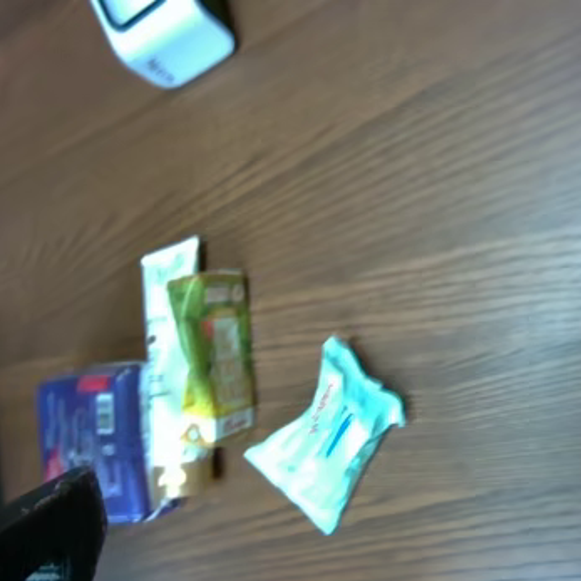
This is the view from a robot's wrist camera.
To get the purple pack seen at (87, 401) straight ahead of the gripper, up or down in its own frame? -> down
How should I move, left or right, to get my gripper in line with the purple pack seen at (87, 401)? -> left
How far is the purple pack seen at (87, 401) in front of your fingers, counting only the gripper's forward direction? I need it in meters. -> 0.314m
